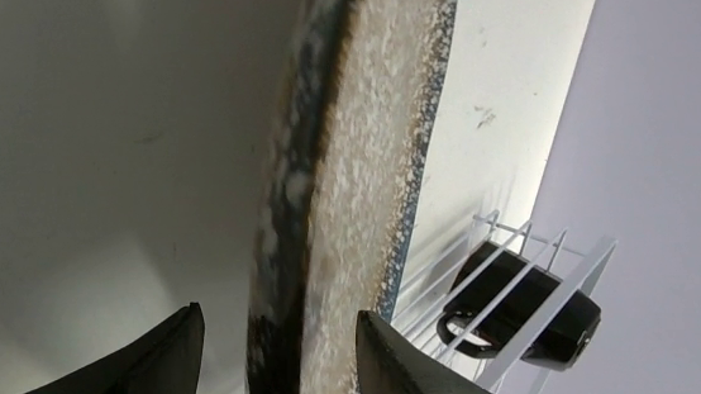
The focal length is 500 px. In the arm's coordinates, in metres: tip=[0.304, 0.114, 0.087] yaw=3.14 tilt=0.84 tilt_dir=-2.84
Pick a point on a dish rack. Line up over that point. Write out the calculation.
Dish rack: at (424, 294)
Where the gripper would land: (134, 218)
Error right in the image: about 0.268 m
Error up in the image: about -0.210 m
Image right, in the arm's axes = (cos(yaw), sin(yaw)) = (cos(3.14), sin(3.14)) = (-1.000, 0.002)
Image up, in the arm's axes = (-sin(yaw), cos(yaw)) = (-0.002, -1.000)
Move = error right * image right + error up * image up = 0.268 * (-1.000, 0.002) + (-0.210) * (-0.002, -1.000) = (-0.268, 0.211) m
Target = tip + move = (0.304, 0.114) + (-0.268, 0.211) = (0.036, 0.325) m
Length of the move = sqrt((-0.268)^2 + 0.211^2) = 0.341 m
Lined up before the move (within 0.02 m)? 0.341 >= 0.02, so no
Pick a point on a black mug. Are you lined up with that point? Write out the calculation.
Black mug: at (559, 345)
Where the gripper would land: (134, 218)
Error right in the image: about 0.267 m
Error up in the image: about -0.188 m
Image right, in the arm's axes = (cos(yaw), sin(yaw)) = (cos(3.14), sin(3.14)) = (-1.000, 0.002)
Image up, in the arm's axes = (-sin(yaw), cos(yaw)) = (-0.002, -1.000)
Move = error right * image right + error up * image up = 0.267 * (-1.000, 0.002) + (-0.188) * (-0.002, -1.000) = (-0.267, 0.189) m
Target = tip + move = (0.304, 0.114) + (-0.267, 0.189) = (0.037, 0.303) m
Length of the move = sqrt((-0.267)^2 + 0.189^2) = 0.327 m
Lined up (within 0.02 m)? 0.327 >= 0.02, so no
